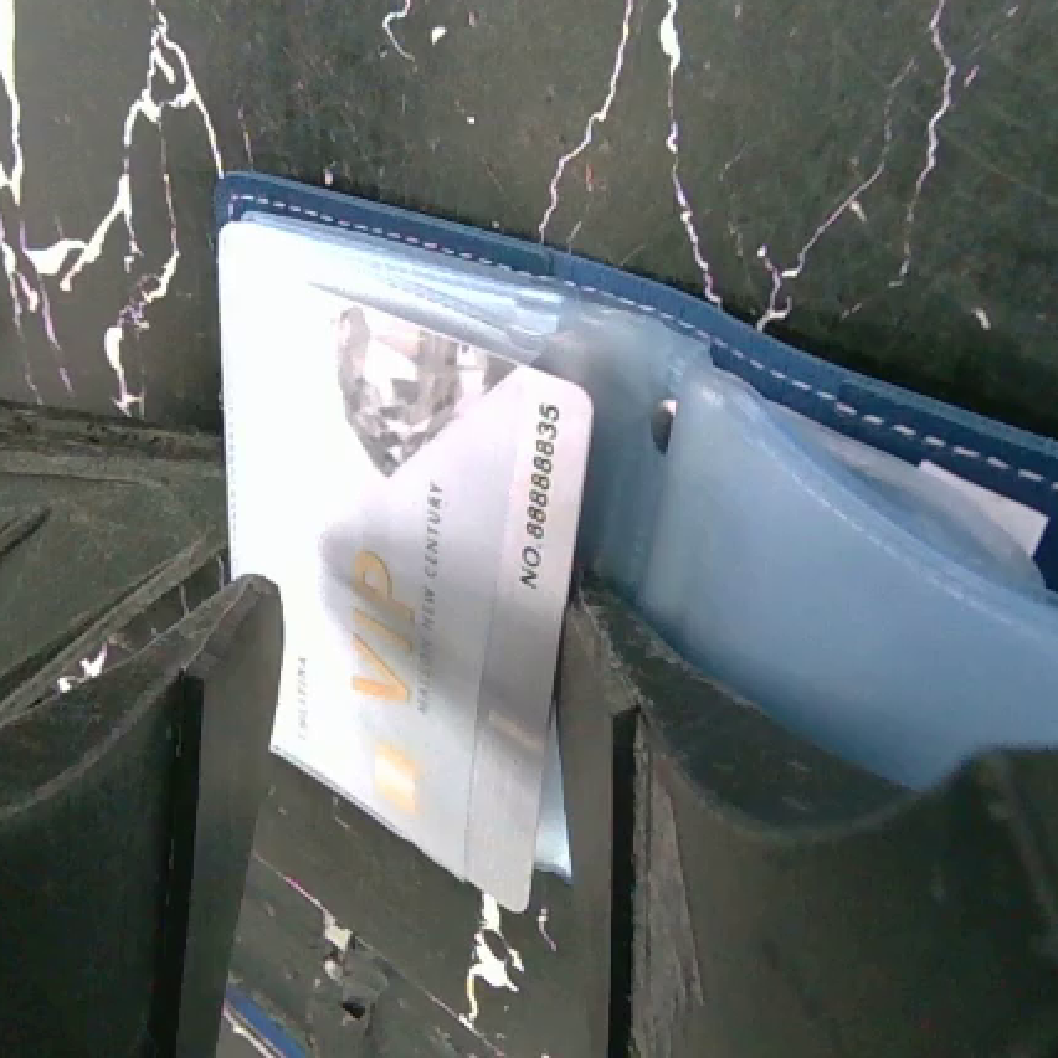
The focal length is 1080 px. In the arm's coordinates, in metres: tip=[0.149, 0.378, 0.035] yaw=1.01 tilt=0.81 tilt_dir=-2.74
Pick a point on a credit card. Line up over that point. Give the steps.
Credit card: pixel (430, 587)
Where the gripper would land: (417, 595)
Error right in the image ~ 0.002 m
Error up in the image ~ 0.002 m
Image right, in the arm's axes = (cos(yaw), sin(yaw)) = (cos(1.01), sin(1.01)) = (0.532, 0.847)
Image up, in the arm's axes = (-sin(yaw), cos(yaw)) = (-0.847, 0.532)
Move = error right * image right + error up * image up = 0.002 * (0.532, 0.847) + 0.002 * (-0.847, 0.532) = (-0.001, 0.003) m
New position = tip + move = (0.149, 0.378) + (-0.001, 0.003) = (0.148, 0.381) m
Distance to move = sqrt((-0.001)**2 + 0.003**2) = 0.003 m
Lined up to begin with (within 0.02 m)? 0.003 < 0.02, so yes
